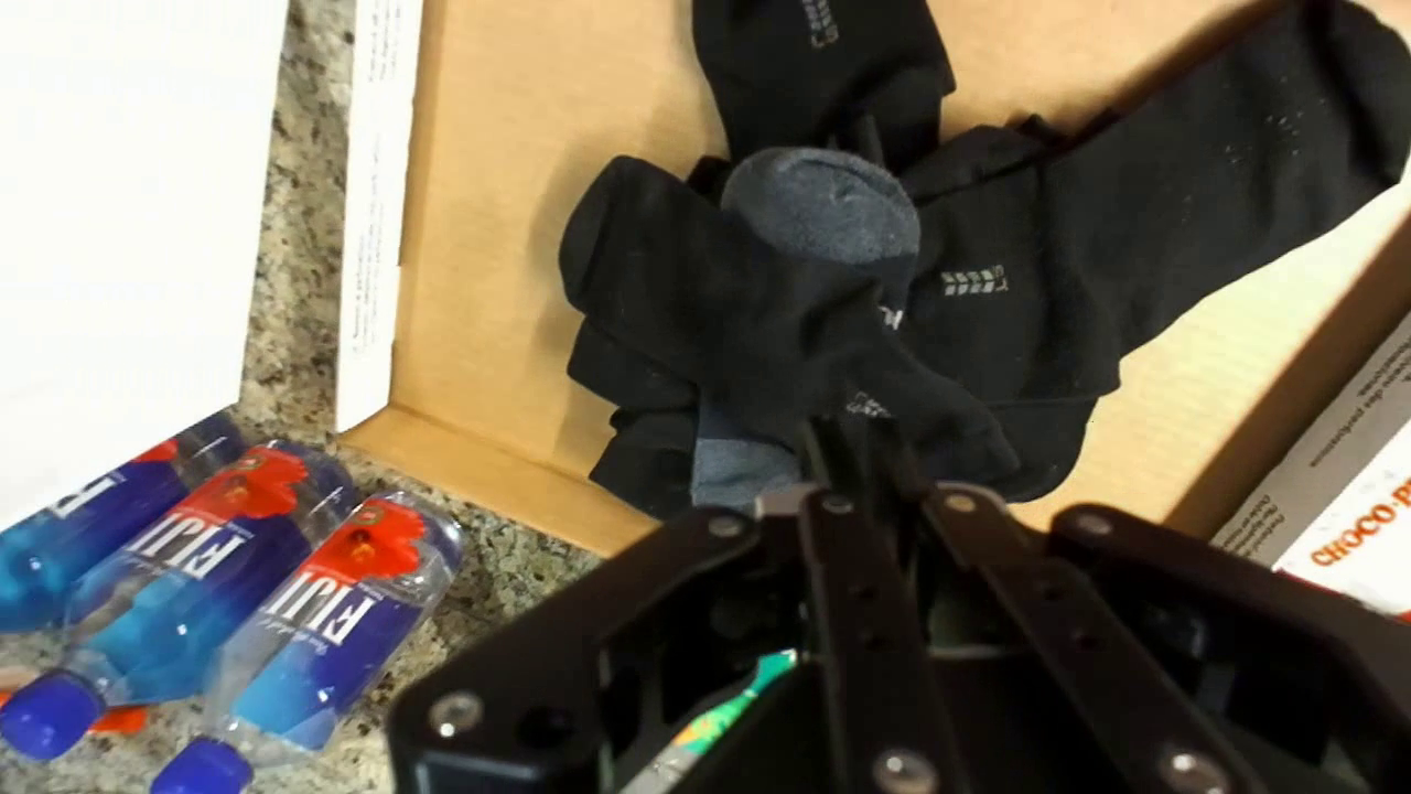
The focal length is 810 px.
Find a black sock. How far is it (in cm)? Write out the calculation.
Position in the image: (752, 318)
Edges: (565, 230), (1014, 457)
Apparent span = sqrt((1014 - 565)**2 + (457 - 230)**2) = 503 px
Real span ~ 19.8 cm
Distance from the camera = focal length * real span / apparent span = 810 * 19.8 / 503 = 31.9 cm
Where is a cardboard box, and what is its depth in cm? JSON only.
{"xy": [560, 84], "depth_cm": 32.8}
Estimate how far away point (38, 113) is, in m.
0.265
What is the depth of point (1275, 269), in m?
0.297
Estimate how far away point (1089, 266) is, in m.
0.279
